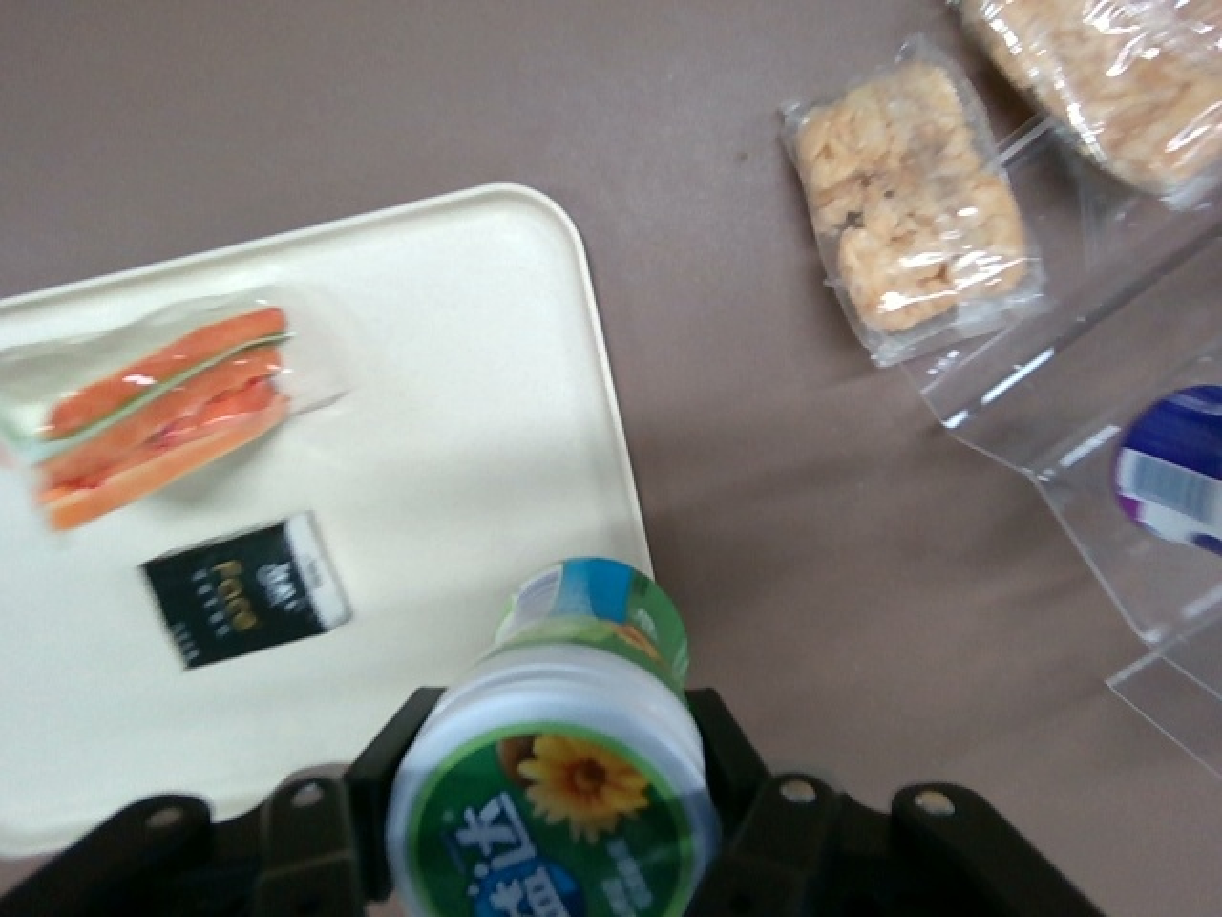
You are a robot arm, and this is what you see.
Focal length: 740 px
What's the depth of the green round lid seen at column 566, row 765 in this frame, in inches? About 4.6 in
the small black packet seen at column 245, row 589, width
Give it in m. About 0.053 m
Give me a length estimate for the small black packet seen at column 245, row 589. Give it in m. About 0.075 m
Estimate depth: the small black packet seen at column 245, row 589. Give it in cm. About 32.5 cm
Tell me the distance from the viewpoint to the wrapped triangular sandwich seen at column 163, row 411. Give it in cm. About 27.4 cm
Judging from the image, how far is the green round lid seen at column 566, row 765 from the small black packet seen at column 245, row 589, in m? About 0.262 m
